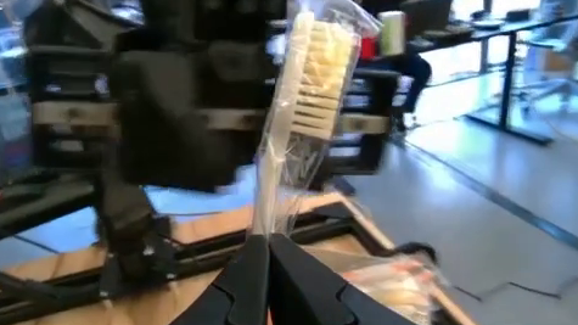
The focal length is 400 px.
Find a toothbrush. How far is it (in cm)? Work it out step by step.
Location: (314, 77)
Opposite edges: (270, 119), (331, 134)
Size in the image = sqrt((331 - 270)^2 + (134 - 119)^2) = 63 px
Physical size: about 1.7 cm
Depth = focal length * physical size / size in the image = 400 * 1.7 / 63 = 10.8 cm
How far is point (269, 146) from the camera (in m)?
0.109
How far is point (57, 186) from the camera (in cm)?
92.6
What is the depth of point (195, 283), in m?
0.634
